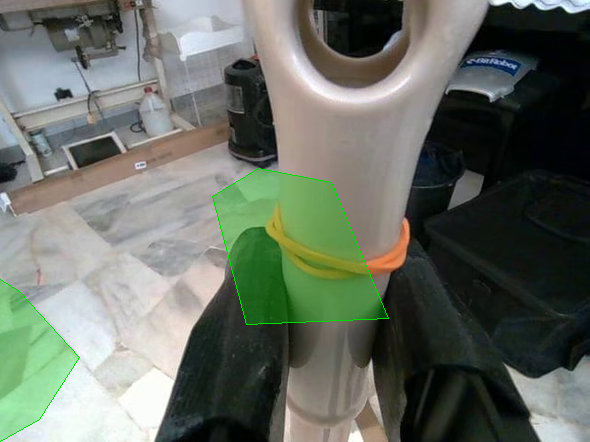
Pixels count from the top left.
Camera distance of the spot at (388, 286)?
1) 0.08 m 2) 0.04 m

1)

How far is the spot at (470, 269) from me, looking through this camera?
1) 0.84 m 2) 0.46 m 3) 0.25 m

1)

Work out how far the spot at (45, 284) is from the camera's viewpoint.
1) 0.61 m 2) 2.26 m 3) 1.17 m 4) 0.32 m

3)

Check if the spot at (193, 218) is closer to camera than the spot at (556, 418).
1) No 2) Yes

1)

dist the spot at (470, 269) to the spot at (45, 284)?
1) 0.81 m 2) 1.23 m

2)

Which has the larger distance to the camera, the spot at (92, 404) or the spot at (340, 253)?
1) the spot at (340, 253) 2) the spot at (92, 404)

2)

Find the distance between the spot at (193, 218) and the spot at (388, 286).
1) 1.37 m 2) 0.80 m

1)

